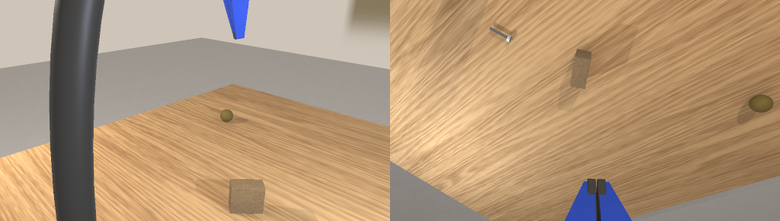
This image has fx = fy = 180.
<question>How far off is the box at (580, 68) from whoever took this picture?</question>
<answer>344 mm</answer>
<question>Say how far the bolt at (502, 34) is from the box at (580, 68).</question>
<answer>172 mm</answer>
<question>Distance of the bolt at (502, 34) from the lens?</question>
<answer>362 mm</answer>
<question>depth from camera for the ball at (761, 104)</question>
<answer>390 mm</answer>
<question>camera to the surface at (610, 75) longer than camera to the surface at (657, 163)? (yes/no)</question>
<answer>no</answer>
<question>What is the distance between the camera and the surface at (558, 108)?</question>
<answer>461 mm</answer>
<question>How much is the distance from the surface at (657, 163) to the ball at (761, 104)?</question>
<answer>287 mm</answer>
